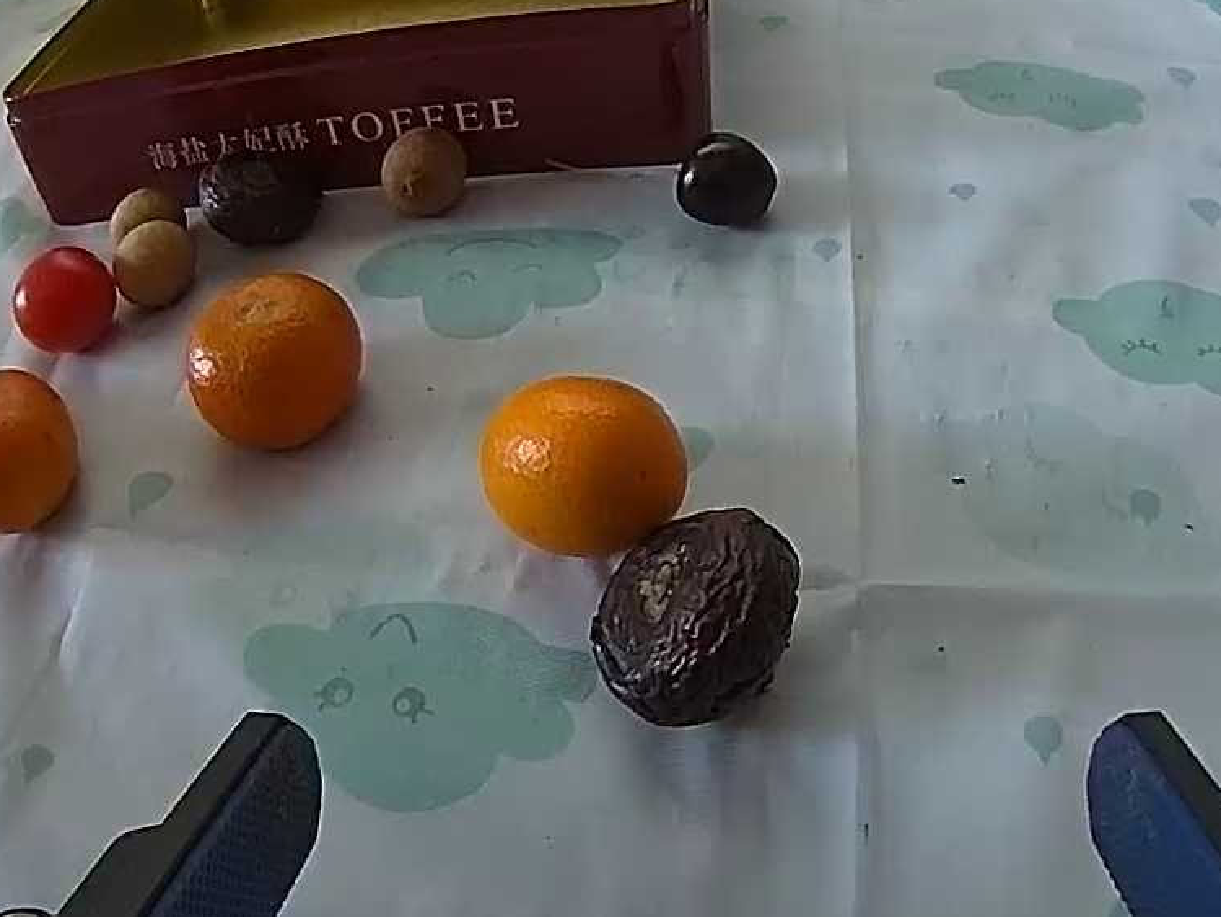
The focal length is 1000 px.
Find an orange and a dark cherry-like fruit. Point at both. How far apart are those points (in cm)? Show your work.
Orange: pixel (580, 458), depth ≈ 17.5 cm
Dark cherry-like fruit: pixel (725, 178), depth ≈ 25.5 cm
Difference in the image plane ≈ 7.6 cm
Depth difference = 25.5 - 17.5 = 8.0 cm
Straight-line distance = √(difference in the image plane² + depth difference²) = √(7.6² + 8.0²) = 11.0 cm
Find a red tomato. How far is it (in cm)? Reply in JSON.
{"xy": [64, 297], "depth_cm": 23.1}
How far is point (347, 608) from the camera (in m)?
0.191
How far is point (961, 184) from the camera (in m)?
0.279
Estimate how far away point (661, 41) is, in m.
0.259
